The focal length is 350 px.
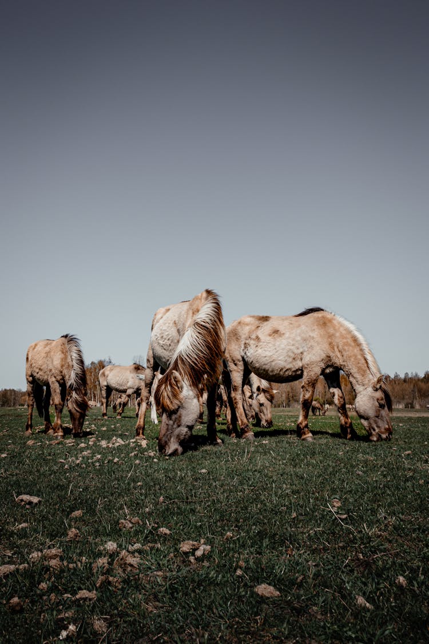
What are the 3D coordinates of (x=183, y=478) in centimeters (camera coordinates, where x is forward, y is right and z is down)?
(494, -43, 222)

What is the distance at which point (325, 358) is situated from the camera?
9414 mm

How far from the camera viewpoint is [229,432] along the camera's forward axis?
35.6ft

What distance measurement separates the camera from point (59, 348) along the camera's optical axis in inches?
466

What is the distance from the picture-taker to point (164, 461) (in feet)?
20.3

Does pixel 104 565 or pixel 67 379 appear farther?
pixel 67 379

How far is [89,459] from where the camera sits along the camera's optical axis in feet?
21.7

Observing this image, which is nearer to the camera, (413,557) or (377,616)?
(377,616)

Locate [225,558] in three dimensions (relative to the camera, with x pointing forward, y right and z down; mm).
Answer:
(2674, 81, 1816)

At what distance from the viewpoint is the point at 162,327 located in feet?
31.3

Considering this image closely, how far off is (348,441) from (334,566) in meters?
6.82

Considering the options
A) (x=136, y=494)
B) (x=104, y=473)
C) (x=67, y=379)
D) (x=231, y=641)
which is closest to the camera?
(x=231, y=641)

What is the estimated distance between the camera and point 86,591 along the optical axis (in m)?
2.29

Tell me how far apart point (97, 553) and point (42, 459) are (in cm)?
456

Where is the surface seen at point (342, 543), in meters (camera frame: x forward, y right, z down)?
(2.92, 1.07, 1.86)

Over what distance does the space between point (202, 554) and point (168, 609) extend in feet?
2.17

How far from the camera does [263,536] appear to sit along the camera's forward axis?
3080 millimetres

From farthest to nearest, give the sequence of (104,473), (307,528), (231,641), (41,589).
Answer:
(104,473) → (307,528) → (41,589) → (231,641)

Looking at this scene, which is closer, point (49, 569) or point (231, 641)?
point (231, 641)

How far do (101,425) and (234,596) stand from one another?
1420 centimetres

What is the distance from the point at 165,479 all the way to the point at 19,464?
10.2 ft

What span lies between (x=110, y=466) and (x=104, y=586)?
143 inches

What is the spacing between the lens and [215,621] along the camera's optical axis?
2.04 m
